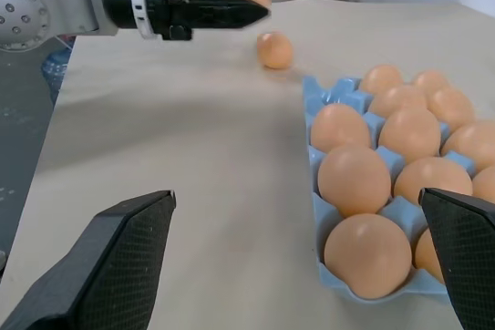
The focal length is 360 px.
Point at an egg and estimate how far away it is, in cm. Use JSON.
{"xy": [368, 254], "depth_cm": 17.6}
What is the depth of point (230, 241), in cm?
21.7
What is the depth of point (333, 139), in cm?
25.2
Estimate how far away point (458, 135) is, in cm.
26.7
